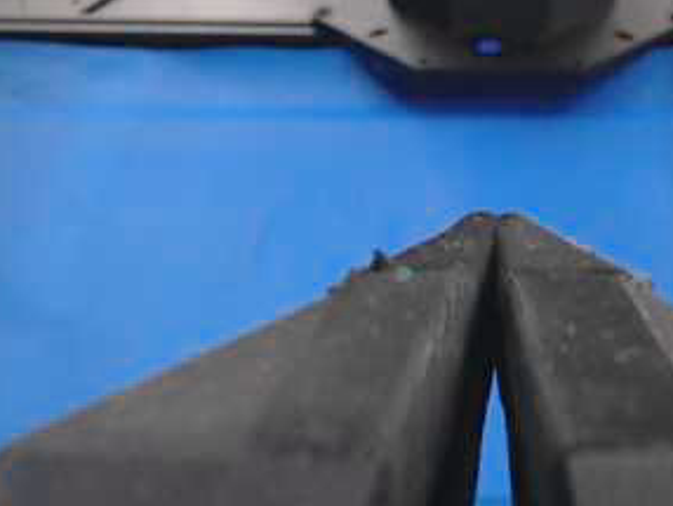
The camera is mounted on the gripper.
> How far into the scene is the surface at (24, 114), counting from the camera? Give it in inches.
30.8 in
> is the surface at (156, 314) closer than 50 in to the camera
Yes
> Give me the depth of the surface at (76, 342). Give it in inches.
24.9 in
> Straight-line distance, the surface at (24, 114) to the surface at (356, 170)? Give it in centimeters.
18.0 cm
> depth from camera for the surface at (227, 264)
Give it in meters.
0.671 m
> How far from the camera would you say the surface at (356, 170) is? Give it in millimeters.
728 mm
